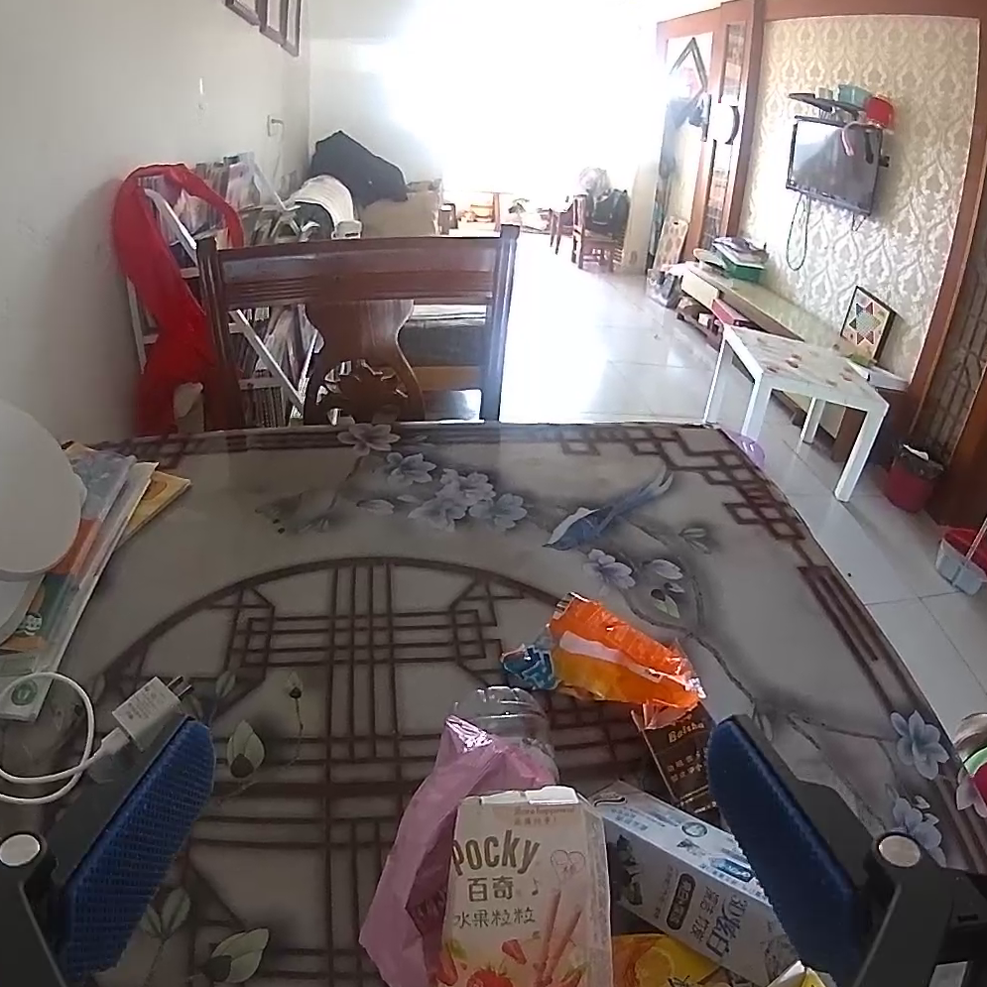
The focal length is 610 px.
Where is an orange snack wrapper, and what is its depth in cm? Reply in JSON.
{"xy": [610, 660], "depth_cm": 36.0}
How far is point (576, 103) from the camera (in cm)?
396.2
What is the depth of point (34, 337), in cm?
62.3
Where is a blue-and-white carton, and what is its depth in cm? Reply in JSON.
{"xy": [689, 868], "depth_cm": 23.5}
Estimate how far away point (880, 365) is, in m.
2.321
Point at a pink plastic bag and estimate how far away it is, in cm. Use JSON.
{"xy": [417, 874], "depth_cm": 23.7}
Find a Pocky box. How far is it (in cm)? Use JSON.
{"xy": [522, 967], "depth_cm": 20.3}
